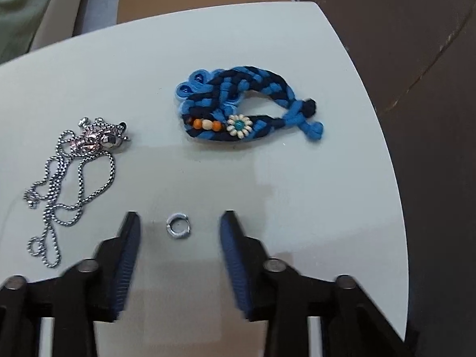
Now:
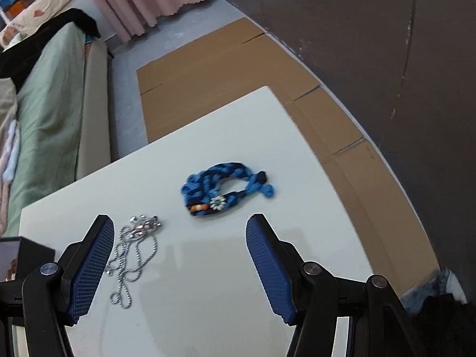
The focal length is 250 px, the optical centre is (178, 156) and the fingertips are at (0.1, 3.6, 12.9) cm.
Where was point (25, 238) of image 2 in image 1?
out of view
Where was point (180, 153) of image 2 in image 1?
[175, 43]
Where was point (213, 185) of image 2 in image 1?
[235, 95]
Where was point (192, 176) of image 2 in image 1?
[201, 72]
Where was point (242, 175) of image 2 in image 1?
[280, 95]
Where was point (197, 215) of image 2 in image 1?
[200, 136]
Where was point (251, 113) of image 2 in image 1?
[290, 24]
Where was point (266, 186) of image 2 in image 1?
[313, 123]
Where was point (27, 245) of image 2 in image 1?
out of view
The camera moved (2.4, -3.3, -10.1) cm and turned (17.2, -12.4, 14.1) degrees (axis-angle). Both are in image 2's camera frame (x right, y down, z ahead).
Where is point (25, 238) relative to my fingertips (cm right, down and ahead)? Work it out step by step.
Same point in image 1: out of view, so can't triangulate
Depth by eye: about 26.0 cm
Right of the camera: about -19.3 cm
Down from the camera: about 10.4 cm
Offset = (right, down, depth) - fingertips = (-19.3, 10.4, 26.0) - (0.1, 3.6, 12.9) = (-19.4, 6.8, 13.1) cm
Is that point where the fingertips would close? no
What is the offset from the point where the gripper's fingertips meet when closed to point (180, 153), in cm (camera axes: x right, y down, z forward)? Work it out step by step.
Same point in image 1: (175, 43)
Lens distortion: too large to triangulate
Depth by eye: about 29.2 cm
Right of the camera = (x - centre x) * depth / focal length = (180 - 178) * 29.2 / 250 = 0.2 cm
Down from the camera = (y - centre y) * depth / focal length = (153 - 156) * 29.2 / 250 = -0.4 cm
Offset = (right, down, depth) - fingertips = (0.2, -0.4, 29.2) - (0.1, 3.6, 12.9) = (0.1, -4.0, 16.3) cm
Is that point where the fingertips would close? no
